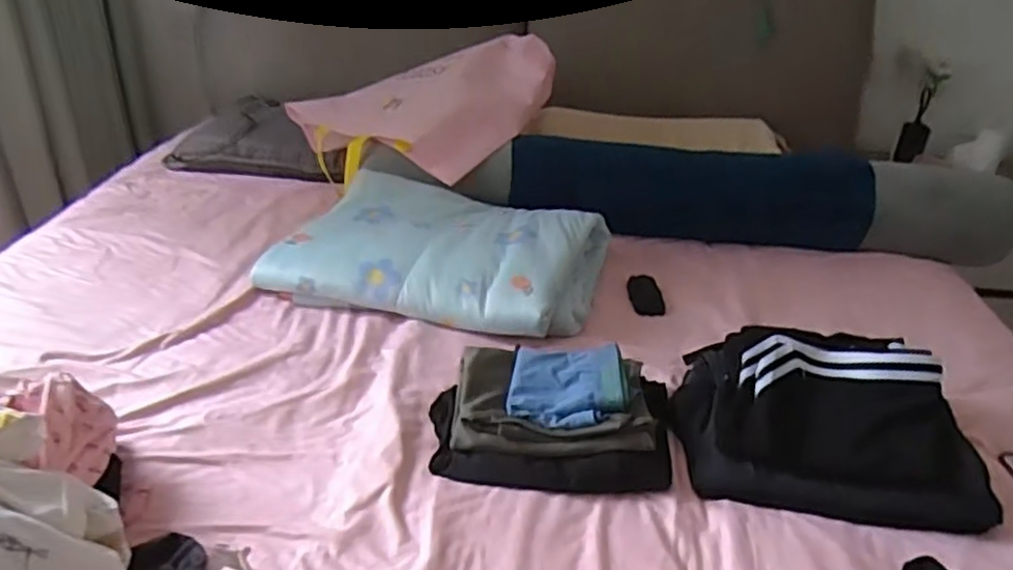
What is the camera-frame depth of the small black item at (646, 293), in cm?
126.0
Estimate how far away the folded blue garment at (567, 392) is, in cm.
90.5
